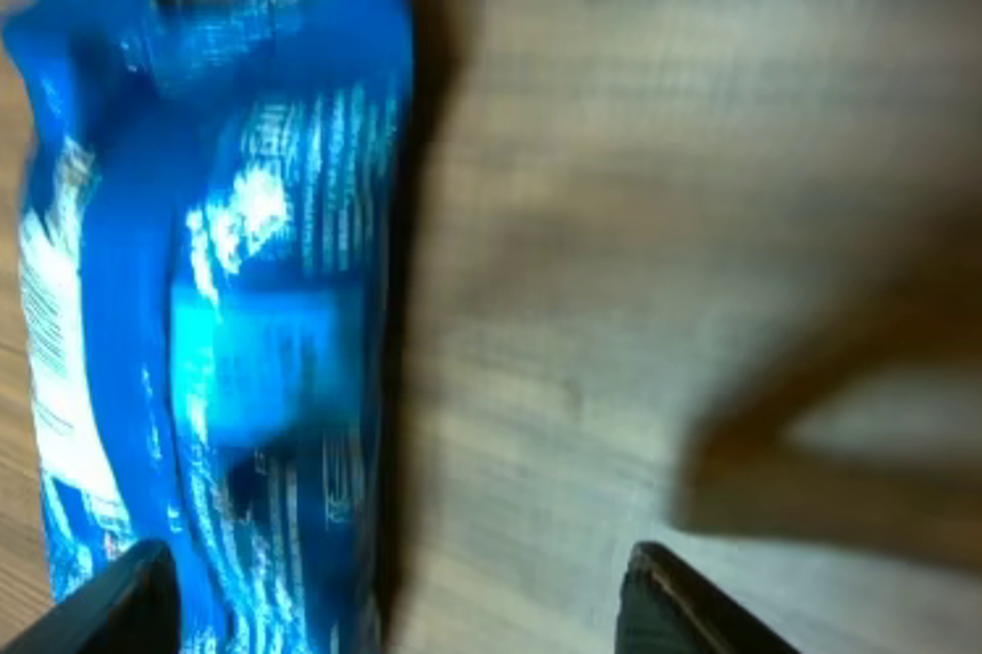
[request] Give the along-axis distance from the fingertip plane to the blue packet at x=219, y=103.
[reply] About 2.1 centimeters, forward only.
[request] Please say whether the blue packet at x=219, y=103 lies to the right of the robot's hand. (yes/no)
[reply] no
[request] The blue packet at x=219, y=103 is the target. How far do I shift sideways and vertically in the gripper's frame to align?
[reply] Shift 1.9 centimeters left and 4.9 centimeters up.
